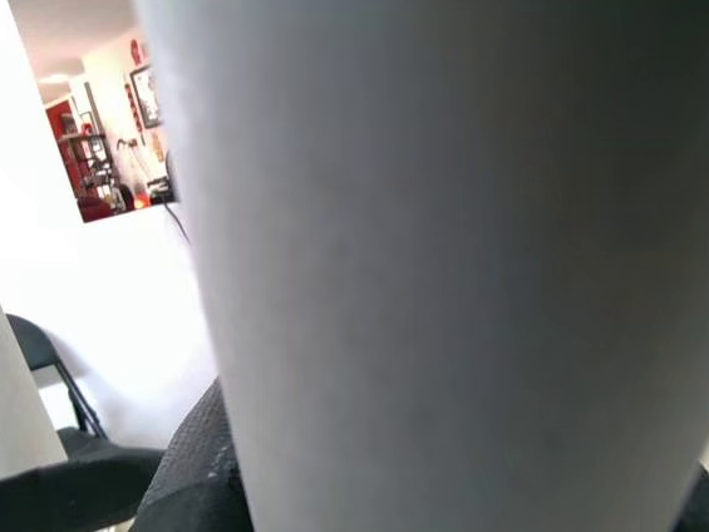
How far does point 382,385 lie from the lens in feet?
0.179

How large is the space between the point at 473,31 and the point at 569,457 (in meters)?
0.045

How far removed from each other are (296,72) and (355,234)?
16mm

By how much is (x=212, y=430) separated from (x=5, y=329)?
30.1cm

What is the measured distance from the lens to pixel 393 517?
0.061 metres

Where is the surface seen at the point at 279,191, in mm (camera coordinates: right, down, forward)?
(-8, -8, 52)

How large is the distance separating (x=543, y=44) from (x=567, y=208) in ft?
0.049

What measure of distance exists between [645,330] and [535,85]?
0.087 feet

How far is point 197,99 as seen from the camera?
5.3cm

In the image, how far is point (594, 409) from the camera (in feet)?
0.176

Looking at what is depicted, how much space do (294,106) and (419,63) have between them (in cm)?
1.2

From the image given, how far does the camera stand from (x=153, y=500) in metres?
0.065

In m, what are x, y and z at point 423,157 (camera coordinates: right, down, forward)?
(0.006, -0.010, 0.048)

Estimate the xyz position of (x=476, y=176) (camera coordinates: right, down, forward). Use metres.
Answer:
(0.011, -0.008, 0.048)

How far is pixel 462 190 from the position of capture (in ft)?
0.157

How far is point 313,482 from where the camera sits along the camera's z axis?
0.203ft

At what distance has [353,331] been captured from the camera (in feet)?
0.176

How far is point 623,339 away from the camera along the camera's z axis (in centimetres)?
5.1
